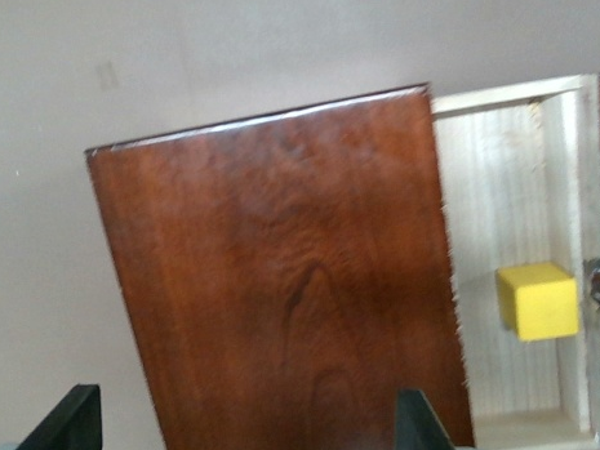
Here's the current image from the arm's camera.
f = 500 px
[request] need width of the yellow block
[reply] ~0.063 metres
